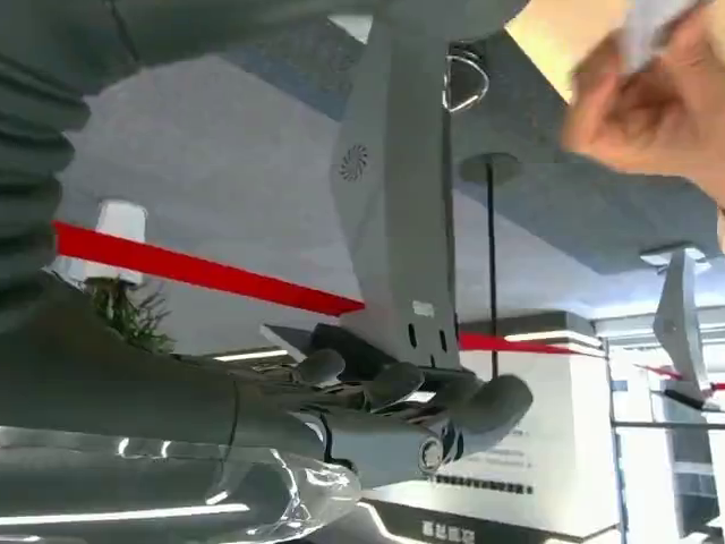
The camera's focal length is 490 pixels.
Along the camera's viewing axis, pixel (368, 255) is 103.9 centimetres out.
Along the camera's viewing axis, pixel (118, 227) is 265.4 centimetres out.
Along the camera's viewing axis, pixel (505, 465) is 505.5 centimetres out.
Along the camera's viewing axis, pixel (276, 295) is 102.9 centimetres out.
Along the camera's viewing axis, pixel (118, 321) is 261.4 centimetres out.
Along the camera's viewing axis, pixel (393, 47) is 115.2 centimetres out.
